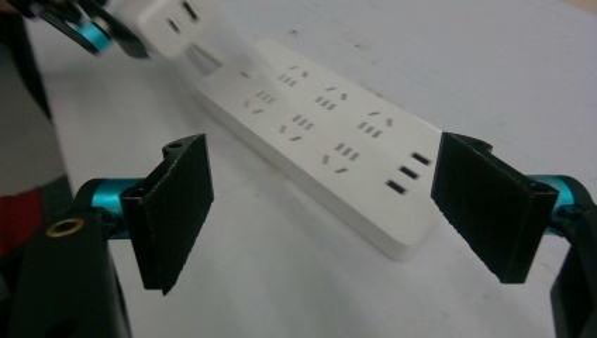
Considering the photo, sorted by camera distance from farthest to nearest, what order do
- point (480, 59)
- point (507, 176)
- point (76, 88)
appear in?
point (76, 88)
point (480, 59)
point (507, 176)

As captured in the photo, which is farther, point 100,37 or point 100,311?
point 100,37

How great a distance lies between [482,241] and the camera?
89 mm

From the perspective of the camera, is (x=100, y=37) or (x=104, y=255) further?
(x=100, y=37)

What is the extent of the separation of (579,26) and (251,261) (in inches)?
14.79

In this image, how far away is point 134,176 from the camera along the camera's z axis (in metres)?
0.249

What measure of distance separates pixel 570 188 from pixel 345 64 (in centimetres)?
24.4

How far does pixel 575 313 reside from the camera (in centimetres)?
6.2

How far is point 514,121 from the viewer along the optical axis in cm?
24.4

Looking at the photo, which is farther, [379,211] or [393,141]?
[393,141]

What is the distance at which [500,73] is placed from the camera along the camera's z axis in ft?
0.895

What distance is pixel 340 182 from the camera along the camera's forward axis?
0.195m

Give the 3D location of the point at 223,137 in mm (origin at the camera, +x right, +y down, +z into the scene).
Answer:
(-64, -28, 262)

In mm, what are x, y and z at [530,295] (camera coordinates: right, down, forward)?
(136, 73, 177)

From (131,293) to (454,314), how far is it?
0.656ft

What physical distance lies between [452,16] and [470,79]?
98 millimetres

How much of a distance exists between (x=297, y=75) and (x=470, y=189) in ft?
0.615

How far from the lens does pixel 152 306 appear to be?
19.3 cm

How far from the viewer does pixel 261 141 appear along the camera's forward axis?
0.225 metres

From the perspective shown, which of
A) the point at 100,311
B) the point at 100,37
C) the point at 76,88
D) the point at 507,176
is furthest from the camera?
the point at 76,88

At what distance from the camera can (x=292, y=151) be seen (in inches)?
8.38

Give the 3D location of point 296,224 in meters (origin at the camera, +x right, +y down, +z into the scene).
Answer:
(-0.001, 0.038, 0.214)

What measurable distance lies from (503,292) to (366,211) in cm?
9.3
